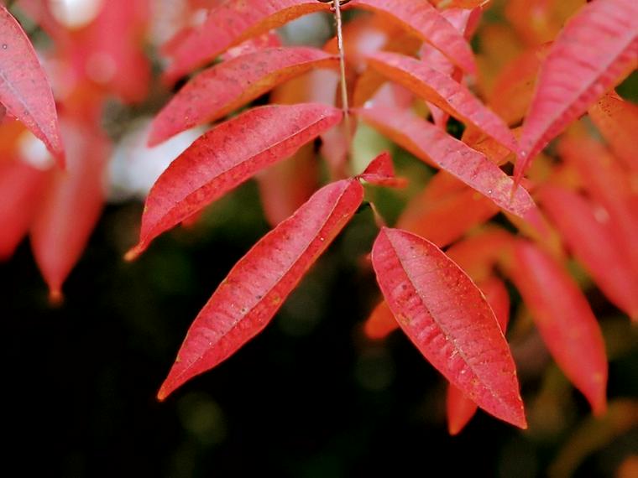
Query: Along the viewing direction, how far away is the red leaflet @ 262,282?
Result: It's 228 mm away.
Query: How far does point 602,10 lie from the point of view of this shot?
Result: Its depth is about 202 mm.
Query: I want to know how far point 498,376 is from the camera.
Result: I'd say 219 mm.
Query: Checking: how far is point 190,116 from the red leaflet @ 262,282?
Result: Approximately 51 mm.
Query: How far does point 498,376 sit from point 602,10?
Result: About 72 mm, straight-line.
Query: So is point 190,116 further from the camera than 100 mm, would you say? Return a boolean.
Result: True
